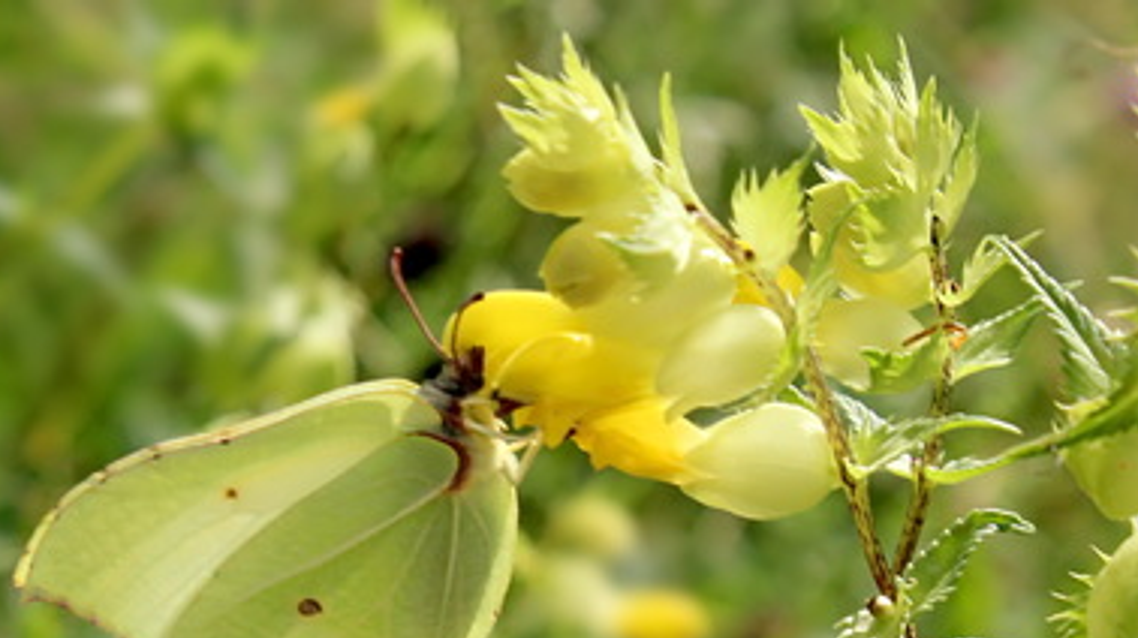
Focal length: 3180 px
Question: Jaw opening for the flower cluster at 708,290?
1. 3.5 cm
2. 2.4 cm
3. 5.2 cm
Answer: 1

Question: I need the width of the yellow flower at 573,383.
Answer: 0.8 cm

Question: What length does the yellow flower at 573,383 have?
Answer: 2.0 cm

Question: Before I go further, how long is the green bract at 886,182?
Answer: 1.5 cm

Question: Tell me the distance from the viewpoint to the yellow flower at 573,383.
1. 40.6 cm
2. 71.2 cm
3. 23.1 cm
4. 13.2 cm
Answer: 3

